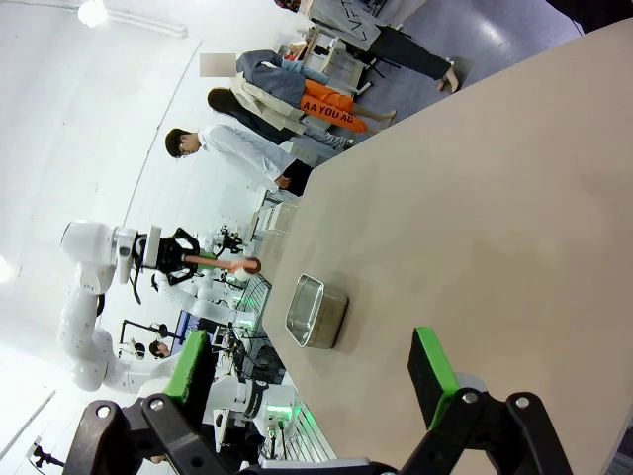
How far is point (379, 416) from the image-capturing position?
1.422 ft

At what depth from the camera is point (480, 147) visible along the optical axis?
0.42 metres

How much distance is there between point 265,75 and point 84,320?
7.718 feet

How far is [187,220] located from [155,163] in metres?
0.78

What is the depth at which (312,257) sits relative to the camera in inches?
37.27

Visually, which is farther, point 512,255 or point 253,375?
point 253,375

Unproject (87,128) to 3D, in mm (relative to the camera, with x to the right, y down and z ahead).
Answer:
(-2754, -1379, 3510)

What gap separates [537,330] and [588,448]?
117mm

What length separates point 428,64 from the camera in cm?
207.5

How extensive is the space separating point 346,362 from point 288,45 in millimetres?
4413

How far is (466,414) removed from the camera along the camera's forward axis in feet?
0.28

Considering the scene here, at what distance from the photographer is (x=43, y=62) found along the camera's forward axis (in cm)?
313.8

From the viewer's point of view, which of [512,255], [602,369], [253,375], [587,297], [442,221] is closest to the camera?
[602,369]

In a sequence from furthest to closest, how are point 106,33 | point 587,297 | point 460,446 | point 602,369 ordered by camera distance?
point 106,33 > point 587,297 > point 602,369 > point 460,446

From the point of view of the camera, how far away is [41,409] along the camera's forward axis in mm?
2586

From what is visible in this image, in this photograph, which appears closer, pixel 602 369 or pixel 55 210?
pixel 602 369

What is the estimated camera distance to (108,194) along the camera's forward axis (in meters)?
3.71

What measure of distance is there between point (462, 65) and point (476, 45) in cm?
18.0

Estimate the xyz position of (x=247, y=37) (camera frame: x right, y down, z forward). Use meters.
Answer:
(-0.883, -2.584, 3.924)

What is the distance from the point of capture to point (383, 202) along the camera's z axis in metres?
0.65

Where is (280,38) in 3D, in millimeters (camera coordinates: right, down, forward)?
(-474, -2570, 3970)

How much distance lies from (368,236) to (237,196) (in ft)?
12.41

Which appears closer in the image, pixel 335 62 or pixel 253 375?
pixel 253 375
